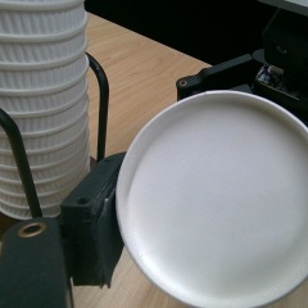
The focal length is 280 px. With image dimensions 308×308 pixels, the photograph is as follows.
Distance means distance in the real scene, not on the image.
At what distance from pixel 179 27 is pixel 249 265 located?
30.98 inches

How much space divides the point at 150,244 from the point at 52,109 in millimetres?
124

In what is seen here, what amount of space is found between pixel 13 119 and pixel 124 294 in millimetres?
146

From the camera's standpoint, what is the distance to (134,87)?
1.428 feet

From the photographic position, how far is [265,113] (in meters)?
0.075

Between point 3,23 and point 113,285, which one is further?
point 113,285

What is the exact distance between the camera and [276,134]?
7.5 centimetres

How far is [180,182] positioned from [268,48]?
10.5 cm

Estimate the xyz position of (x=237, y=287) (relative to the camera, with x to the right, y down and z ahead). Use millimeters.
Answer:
(23, 36, 72)

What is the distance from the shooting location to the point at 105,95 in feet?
0.684

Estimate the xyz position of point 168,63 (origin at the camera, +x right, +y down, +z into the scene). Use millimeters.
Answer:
(28, -167, 516)

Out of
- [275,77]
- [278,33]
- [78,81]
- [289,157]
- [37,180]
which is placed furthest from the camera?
[37,180]

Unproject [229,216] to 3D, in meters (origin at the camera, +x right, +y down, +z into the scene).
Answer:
(0.021, 0.018, 0.077)

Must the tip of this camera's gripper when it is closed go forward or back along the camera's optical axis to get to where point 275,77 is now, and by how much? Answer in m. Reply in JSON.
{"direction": "forward", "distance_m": 0.047}

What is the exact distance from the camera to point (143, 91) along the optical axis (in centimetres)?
43.1

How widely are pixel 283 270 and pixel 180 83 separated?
5.43 inches

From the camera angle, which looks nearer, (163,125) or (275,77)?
(163,125)

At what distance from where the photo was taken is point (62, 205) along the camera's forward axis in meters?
0.072

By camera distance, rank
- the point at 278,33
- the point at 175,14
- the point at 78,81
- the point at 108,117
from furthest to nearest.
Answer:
the point at 175,14
the point at 108,117
the point at 78,81
the point at 278,33

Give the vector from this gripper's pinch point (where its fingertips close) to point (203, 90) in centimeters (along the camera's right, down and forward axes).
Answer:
(0.7, -5.0, 7.2)

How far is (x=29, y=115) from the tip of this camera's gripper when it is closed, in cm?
11.8

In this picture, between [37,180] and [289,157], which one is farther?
[37,180]

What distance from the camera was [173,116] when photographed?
80mm

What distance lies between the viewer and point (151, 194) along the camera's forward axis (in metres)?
0.082

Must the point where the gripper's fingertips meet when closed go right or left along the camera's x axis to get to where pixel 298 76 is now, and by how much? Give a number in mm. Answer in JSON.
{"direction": "right", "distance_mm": 55}

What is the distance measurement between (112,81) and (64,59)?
0.282 m

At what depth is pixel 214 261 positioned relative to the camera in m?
0.075
